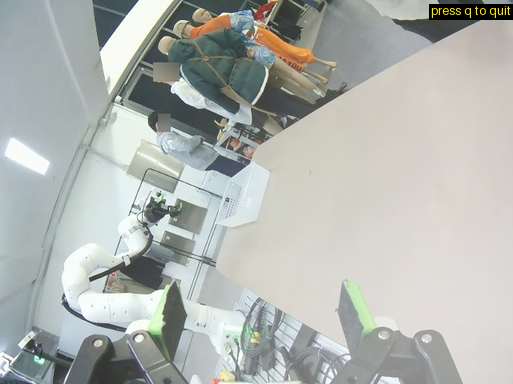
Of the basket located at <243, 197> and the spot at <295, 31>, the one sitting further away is the spot at <295, 31>.
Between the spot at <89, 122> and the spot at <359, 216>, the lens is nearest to the spot at <359, 216>.
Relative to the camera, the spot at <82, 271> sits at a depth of 0.96m.
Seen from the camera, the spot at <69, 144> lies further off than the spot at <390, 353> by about 3.00m.
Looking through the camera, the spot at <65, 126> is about 2.71m away.
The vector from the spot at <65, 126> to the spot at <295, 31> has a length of 4.32m.
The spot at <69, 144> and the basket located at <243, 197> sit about 3.21m from each other.
